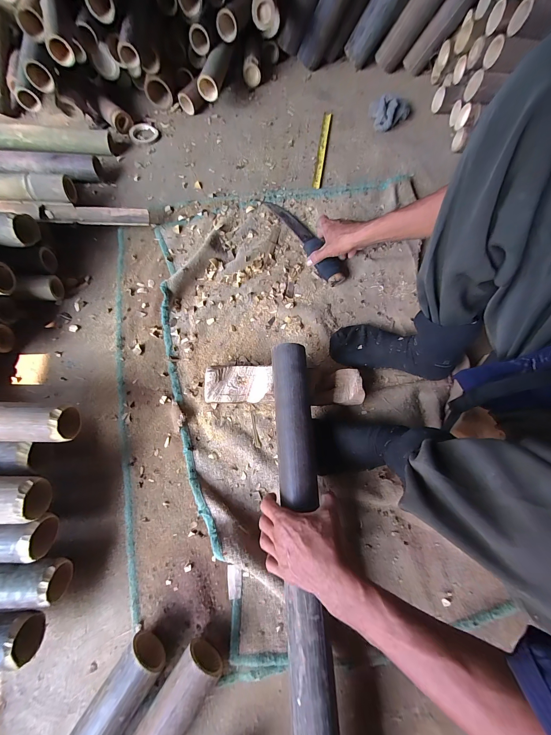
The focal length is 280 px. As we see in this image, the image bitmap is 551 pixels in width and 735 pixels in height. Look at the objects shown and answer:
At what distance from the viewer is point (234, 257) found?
656 millimetres

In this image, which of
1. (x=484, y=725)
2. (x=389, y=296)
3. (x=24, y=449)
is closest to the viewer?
(x=484, y=725)

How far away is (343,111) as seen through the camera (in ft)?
2.74

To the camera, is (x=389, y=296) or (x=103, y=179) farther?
(x=103, y=179)

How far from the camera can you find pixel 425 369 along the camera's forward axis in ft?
1.77

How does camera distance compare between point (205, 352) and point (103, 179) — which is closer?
point (205, 352)

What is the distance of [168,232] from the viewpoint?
66.5 centimetres

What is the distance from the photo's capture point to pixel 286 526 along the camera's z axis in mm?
368

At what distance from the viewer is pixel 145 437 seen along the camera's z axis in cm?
52.4

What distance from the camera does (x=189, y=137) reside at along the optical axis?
0.78 metres

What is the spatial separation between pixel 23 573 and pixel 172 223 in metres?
0.72

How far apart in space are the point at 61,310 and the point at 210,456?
0.46 m

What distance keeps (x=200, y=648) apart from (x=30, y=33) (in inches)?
49.06

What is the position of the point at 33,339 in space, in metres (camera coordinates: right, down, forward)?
(-0.514, -0.058, 0.576)

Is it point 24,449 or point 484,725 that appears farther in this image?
point 24,449

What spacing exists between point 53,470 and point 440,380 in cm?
78.5

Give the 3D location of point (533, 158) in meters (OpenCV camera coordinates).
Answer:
(0.195, -0.158, 0.219)

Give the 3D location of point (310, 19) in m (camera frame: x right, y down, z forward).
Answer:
(0.094, -0.952, 0.796)

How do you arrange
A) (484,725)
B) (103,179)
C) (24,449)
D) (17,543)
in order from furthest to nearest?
(103,179), (24,449), (17,543), (484,725)

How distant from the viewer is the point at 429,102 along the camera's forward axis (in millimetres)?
850

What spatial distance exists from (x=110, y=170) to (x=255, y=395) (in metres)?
0.72

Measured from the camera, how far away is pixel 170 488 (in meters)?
0.50

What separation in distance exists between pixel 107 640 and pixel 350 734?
0.40 metres
